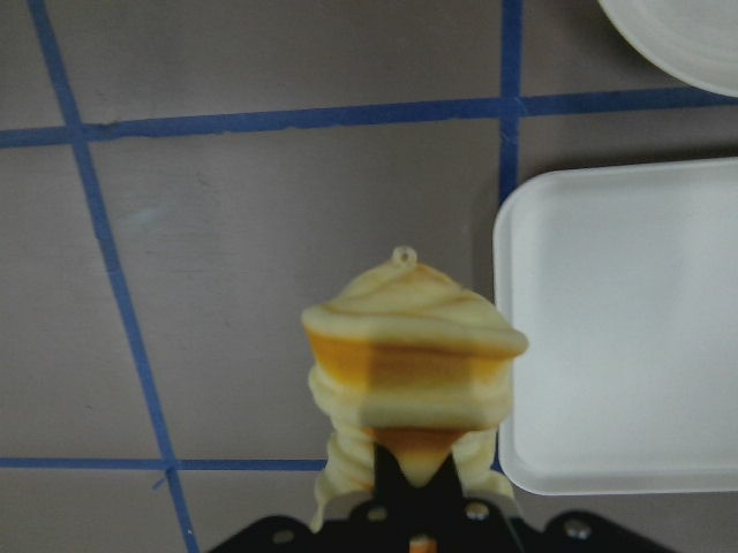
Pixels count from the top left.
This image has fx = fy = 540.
1. how far past the spot at pixel column 108, row 179 is the spot at pixel column 81, row 497, depth-wise
I need it in centimetres.
11.2 centimeters
